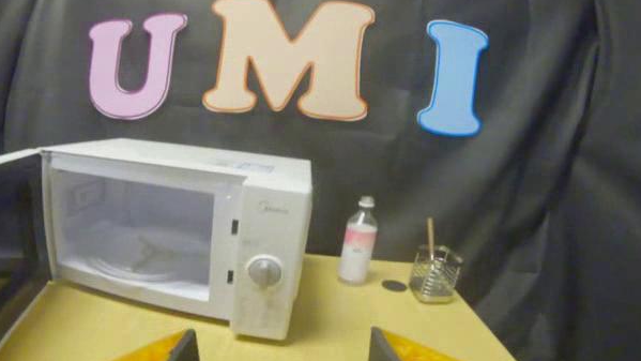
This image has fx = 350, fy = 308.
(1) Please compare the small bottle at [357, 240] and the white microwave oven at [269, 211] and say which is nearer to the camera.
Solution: the white microwave oven
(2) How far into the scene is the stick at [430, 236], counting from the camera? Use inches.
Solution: about 27.8 inches
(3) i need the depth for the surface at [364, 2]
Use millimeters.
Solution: about 679 millimeters
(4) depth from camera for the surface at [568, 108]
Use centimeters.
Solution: about 70.7 centimeters
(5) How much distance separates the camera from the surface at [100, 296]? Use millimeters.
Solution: about 440 millimeters
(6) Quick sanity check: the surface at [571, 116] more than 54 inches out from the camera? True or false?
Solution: false
